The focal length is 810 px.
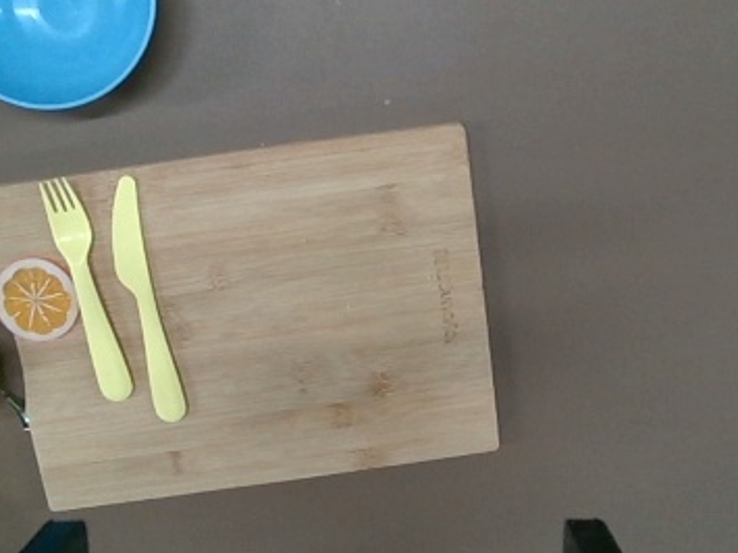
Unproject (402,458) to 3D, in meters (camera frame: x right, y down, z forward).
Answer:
(0.024, 0.131, 0.591)

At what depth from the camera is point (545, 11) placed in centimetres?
52.9

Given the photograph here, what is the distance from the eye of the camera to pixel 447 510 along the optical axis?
2.015 ft

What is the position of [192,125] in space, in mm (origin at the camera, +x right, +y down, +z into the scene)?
(-119, -102, 540)

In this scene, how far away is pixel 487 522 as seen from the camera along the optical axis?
61.8 centimetres

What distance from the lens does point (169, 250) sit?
0.547m

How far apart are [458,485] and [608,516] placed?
0.119 meters

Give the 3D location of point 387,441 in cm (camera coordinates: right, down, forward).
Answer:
(1.4, 11.8, 58.8)

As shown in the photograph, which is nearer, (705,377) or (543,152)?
(543,152)

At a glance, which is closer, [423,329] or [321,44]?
[321,44]

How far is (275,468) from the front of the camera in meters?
0.589

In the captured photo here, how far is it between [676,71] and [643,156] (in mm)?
62

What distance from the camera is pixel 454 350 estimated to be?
573 millimetres

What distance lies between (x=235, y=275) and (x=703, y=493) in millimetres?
390

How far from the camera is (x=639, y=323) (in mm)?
584

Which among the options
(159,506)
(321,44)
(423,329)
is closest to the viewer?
(321,44)

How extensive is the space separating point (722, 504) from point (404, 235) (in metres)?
0.327

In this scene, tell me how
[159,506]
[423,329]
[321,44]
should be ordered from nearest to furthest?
[321,44]
[423,329]
[159,506]

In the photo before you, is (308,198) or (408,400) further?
(408,400)

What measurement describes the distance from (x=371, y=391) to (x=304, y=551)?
0.142 meters

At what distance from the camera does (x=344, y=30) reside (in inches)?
20.79

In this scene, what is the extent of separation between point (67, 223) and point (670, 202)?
415 mm

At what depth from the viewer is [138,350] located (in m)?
0.561
